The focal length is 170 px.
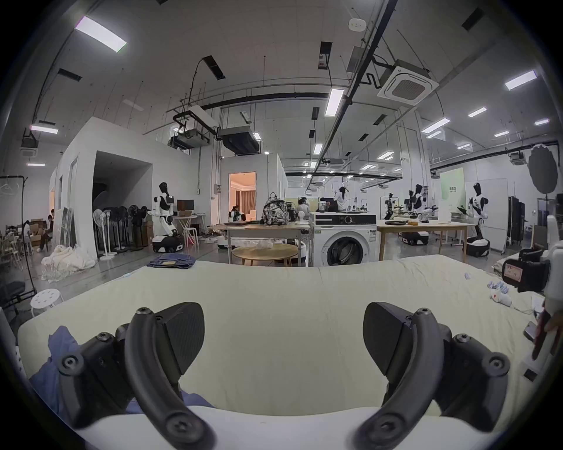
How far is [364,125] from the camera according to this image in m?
6.847

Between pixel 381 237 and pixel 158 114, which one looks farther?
pixel 158 114

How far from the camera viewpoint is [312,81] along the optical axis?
3.450m

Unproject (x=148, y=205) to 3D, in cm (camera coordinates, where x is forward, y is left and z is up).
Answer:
(377.5, 379.6, 57.9)

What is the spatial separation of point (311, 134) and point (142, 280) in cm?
895.6

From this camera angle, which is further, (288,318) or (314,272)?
(314,272)

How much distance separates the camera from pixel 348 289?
2.055ft

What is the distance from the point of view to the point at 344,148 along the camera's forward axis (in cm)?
801.0

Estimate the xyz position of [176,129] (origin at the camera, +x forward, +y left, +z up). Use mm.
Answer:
(4597, 3794, 3447)

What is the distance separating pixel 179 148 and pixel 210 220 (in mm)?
3085

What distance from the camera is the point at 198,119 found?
386.9 centimetres

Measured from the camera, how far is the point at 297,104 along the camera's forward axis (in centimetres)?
565.5

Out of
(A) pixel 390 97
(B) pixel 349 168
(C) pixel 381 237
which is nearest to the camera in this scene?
(C) pixel 381 237

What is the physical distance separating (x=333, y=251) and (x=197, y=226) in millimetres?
5021

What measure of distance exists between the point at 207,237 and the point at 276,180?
333.5cm

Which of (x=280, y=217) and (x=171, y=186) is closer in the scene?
(x=280, y=217)

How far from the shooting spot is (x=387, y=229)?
139.0 centimetres

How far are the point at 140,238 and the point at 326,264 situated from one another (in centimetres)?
456.5

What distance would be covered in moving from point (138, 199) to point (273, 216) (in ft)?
15.706

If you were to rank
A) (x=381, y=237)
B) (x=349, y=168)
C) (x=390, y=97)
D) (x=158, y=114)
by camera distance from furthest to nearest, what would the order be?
1. (x=349, y=168)
2. (x=158, y=114)
3. (x=390, y=97)
4. (x=381, y=237)

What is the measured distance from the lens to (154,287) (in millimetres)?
543

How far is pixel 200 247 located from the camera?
12.674 feet

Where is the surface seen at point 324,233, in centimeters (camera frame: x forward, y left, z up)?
(141.2, -37.2, -6.8)
